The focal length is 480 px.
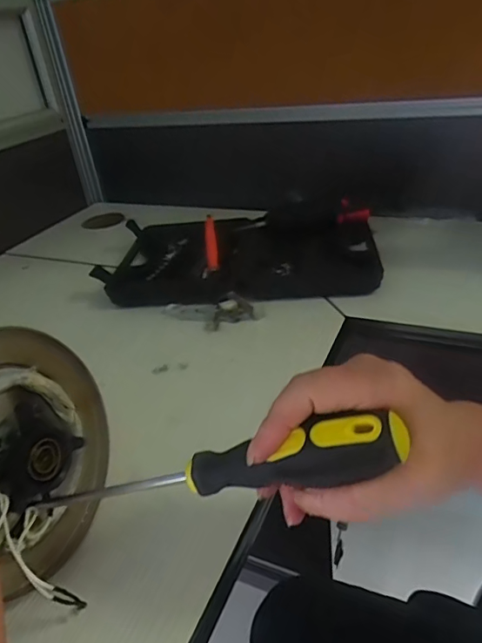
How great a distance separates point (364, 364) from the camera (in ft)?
0.728

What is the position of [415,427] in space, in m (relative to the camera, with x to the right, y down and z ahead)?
(0.076, 0.046, 0.211)

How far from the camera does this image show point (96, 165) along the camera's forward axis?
3.159 ft

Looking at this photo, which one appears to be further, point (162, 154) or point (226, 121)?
point (162, 154)

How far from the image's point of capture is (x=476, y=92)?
601 millimetres

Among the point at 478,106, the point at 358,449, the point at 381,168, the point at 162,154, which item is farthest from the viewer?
the point at 162,154

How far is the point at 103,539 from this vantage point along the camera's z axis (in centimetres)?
32.2

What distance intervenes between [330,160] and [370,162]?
6.1 cm

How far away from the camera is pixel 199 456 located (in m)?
0.243

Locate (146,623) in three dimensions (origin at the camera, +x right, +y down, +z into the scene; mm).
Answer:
(-55, 176, 283)

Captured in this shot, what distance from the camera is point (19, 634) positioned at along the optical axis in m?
0.283

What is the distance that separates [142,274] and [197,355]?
0.172m

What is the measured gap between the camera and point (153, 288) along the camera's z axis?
1.979 feet

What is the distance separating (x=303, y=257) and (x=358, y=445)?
17.39 inches

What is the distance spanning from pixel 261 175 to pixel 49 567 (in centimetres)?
66.6

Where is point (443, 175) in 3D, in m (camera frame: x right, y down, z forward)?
(0.299, -0.215, 0.715)

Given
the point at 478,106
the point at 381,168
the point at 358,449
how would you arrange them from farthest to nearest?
the point at 381,168
the point at 478,106
the point at 358,449

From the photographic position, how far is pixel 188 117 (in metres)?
0.820

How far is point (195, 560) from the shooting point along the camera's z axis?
300 millimetres

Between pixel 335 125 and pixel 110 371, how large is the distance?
0.477 m

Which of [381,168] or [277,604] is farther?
[381,168]

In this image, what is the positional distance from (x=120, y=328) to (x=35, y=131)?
552 mm

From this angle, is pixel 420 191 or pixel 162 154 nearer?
pixel 420 191
